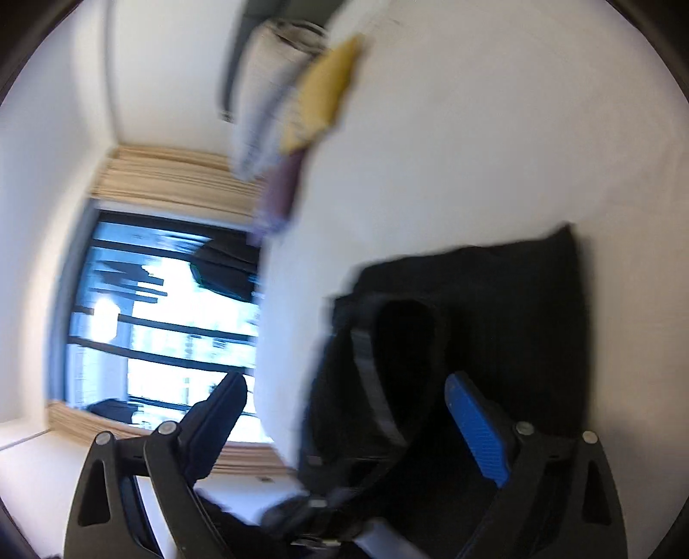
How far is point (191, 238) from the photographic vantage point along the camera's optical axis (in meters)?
2.418

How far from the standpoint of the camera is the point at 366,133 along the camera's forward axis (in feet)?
1.464

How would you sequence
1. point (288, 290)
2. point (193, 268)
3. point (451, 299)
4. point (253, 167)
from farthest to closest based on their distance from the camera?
point (193, 268), point (253, 167), point (288, 290), point (451, 299)

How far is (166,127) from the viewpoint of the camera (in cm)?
175.7

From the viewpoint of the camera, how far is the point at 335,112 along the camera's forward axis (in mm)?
635

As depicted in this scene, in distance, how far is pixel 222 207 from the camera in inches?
88.63

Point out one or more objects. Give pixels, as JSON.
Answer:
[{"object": "window", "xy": [164, 327]}]

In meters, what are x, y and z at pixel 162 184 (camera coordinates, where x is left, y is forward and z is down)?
(1.801, 1.980, -1.134)

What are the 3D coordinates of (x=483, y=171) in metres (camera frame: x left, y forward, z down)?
(-0.124, 0.195, -0.114)

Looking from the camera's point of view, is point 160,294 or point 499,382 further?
point 160,294

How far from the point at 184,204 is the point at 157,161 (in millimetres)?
668

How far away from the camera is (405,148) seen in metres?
0.317

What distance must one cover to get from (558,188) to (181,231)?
9.554 feet

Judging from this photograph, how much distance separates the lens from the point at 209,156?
2.217m

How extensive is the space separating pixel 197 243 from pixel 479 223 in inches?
112.35

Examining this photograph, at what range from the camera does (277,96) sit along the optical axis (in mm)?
1041

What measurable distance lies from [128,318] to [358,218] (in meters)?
2.818

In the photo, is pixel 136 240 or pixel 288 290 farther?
pixel 136 240
